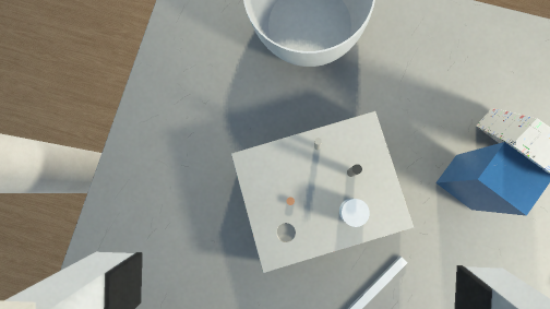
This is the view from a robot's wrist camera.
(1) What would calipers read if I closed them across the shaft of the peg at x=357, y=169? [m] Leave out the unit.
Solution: 0.011
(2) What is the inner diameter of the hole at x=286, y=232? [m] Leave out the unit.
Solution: 0.023
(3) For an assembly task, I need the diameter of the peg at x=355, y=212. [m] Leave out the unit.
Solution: 0.030
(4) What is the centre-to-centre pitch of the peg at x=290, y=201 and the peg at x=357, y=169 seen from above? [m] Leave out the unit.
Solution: 0.080
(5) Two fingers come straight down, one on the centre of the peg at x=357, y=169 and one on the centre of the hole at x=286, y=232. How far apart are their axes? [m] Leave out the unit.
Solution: 0.106
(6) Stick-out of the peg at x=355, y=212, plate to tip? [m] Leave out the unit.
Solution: 0.034
